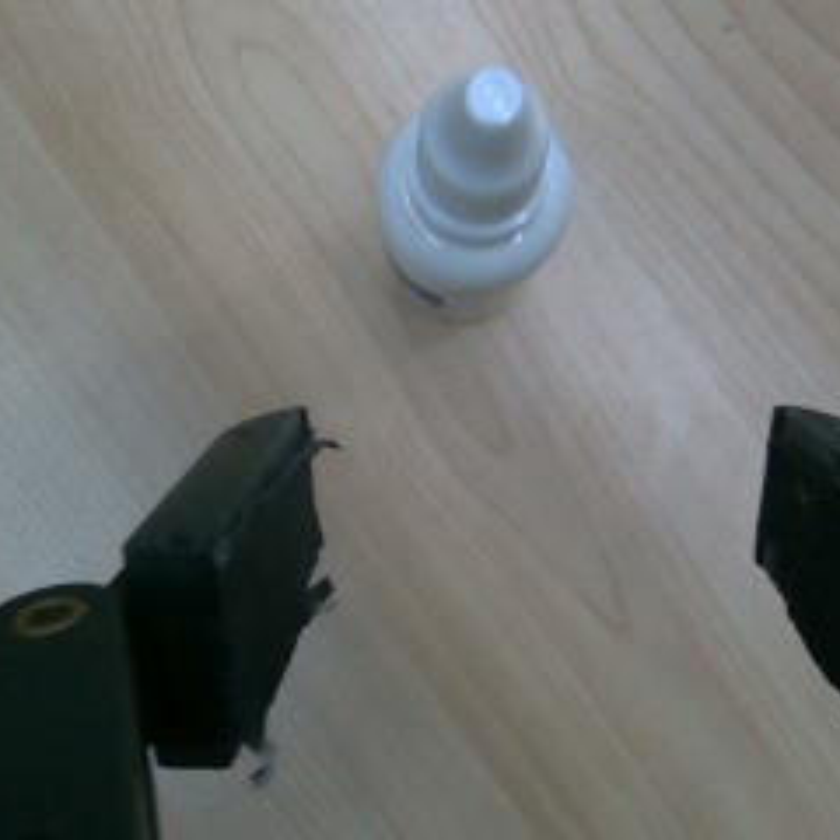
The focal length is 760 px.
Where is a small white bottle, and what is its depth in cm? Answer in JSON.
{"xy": [477, 176], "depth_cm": 9.1}
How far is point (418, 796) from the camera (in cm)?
16.6
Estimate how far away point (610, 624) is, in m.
0.168
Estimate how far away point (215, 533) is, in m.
0.070
